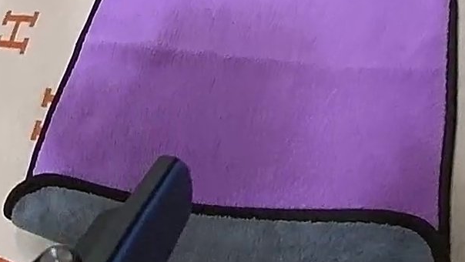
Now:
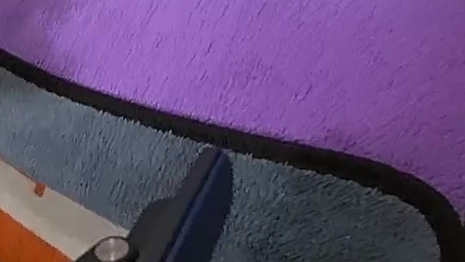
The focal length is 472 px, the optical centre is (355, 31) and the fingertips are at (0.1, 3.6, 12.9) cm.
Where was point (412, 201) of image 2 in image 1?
[407, 226]
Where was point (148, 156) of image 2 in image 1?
[245, 235]
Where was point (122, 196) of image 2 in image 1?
out of view
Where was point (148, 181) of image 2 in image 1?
[251, 249]
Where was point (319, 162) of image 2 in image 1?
[349, 216]
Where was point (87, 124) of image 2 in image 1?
[197, 225]
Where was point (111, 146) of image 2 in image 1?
[216, 235]
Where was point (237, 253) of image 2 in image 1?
out of view
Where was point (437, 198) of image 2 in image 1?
[421, 221]
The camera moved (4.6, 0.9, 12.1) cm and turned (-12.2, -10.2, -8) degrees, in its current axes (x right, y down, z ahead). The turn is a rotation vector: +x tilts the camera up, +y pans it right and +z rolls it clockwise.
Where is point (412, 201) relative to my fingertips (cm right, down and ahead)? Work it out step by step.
Match in image 1: (407, 226)
Lens distortion: too large to triangulate
Depth by eye: about 13.8 cm
Right of the camera: about 1.7 cm
Down from the camera: about 5.2 cm
Offset = (right, down, depth) - fingertips = (1.7, 5.2, 13.8) - (0.1, 3.6, 12.9) = (1.6, 1.6, 0.9) cm
Would the fingertips close on that exact spot? maybe
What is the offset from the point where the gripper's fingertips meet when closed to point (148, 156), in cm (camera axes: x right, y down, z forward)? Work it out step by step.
Match in image 1: (245, 235)
Lens distortion: large, but it mostly cancels out here
With the camera's turn undone = (245, 235) rotated by (12.2, 10.2, 8) degrees = (317, 111)
Shift in x = 317 - 148 = 169 px
Pixels from centre = 317 - 355 = -38 px
Depth = (focal length * move right - pixels from centre * move ahead) / shift = (472 * 4.6 - (-38) * 12.1) / 169 = (2171.2 - (-459.8)) / 169 = 2631 / 169 = 15.6 cm
Right of the camera: about -7.5 cm
Down from the camera: about 4.5 cm
Offset = (right, down, depth) - fingertips = (-7.5, 4.5, 15.6) - (0.1, 3.6, 12.9) = (-7.6, 0.9, 2.7) cm
Would the fingertips close on that exact spot? no
